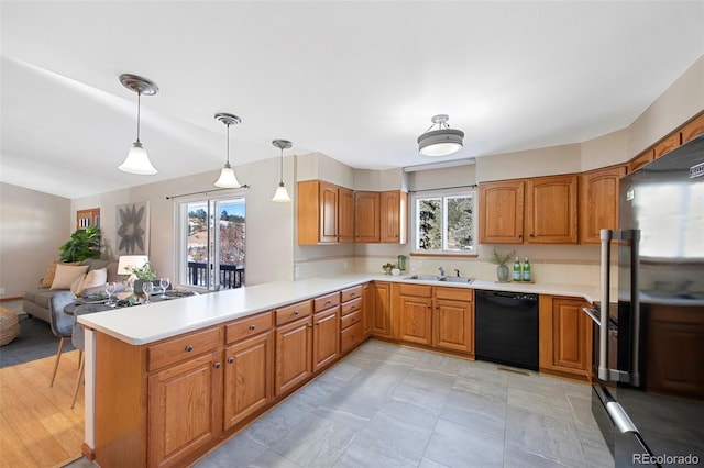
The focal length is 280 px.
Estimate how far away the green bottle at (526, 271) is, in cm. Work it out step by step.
Edges: (526, 257), (526, 281)
True size ≈ 29.6 cm
Size in pixels = 281 − 257 = 24 px
Depth = focal length × true size ÷ size in pixels = 280 × 29.6 ÷ 24 = 345.3 cm
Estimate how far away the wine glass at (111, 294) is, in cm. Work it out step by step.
Edges: (110, 282), (113, 306)
True size ≈ 22.0 cm
Size in pixels = √((113 − 110)² + (306 − 282)²) = 24 px
Depth = focal length × true size ÷ size in pixels = 280 × 22.0 ÷ 24 = 256.7 cm
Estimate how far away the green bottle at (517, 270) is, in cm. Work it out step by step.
Edges: (517, 257), (517, 281)
True size ≈ 30.1 cm
Size in pixels = 281 − 257 = 24 px
Depth = focal length × true size ÷ size in pixels = 280 × 30.1 ÷ 24 = 351.2 cm
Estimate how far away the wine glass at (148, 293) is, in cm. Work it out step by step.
Edges: (147, 281), (147, 303)
True size ≈ 20.0 cm
Size in pixels = 303 − 281 = 22 px
Depth = focal length × true size ÷ size in pixels = 280 × 20.0 ÷ 22 = 254.5 cm
